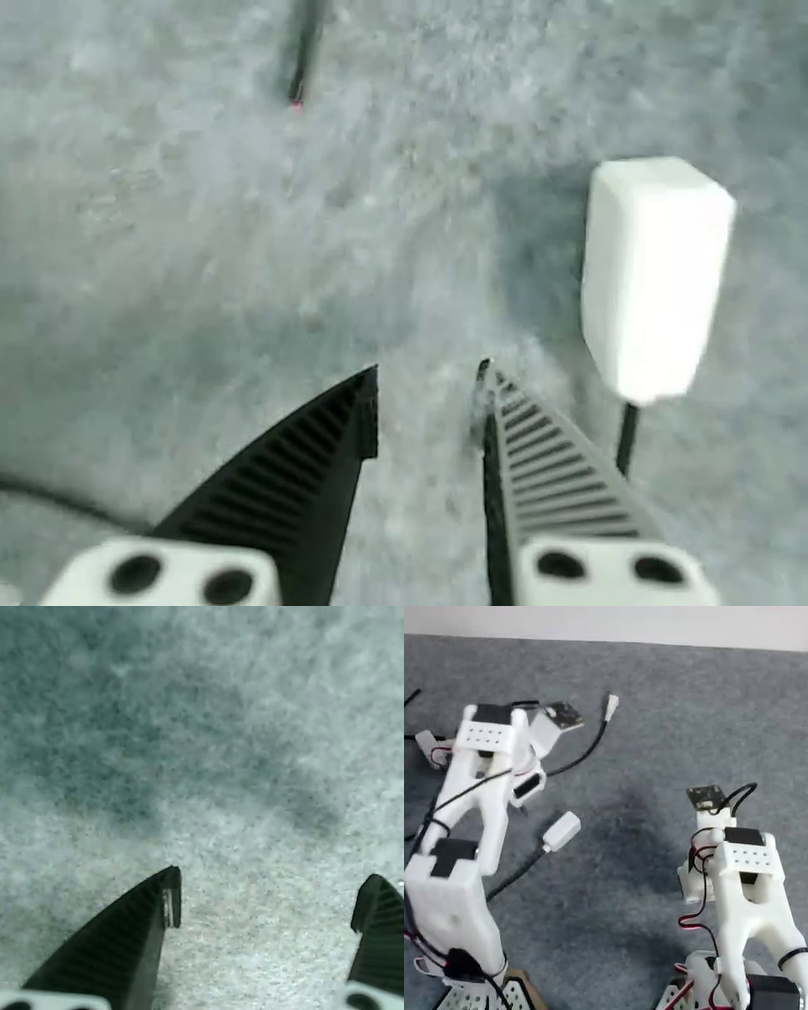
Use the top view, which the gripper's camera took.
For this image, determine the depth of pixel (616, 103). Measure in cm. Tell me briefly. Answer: The camera sees pixel (616, 103) at a depth of 12.8 cm.
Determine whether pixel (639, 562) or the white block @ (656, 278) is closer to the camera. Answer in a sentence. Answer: In the comparison between pixel (639, 562) and the white block @ (656, 278), the closer to the camera is pixel (639, 562).
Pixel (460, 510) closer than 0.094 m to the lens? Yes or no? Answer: No.
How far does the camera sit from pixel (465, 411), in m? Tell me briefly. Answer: Looking through the camera, pixel (465, 411) is about 0.163 m away.
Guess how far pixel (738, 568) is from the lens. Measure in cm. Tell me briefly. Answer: Pixel (738, 568) sits 19.0 cm from the camera.
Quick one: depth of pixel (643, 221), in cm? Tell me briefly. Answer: The distance between the lens and pixel (643, 221) is 11.4 cm.
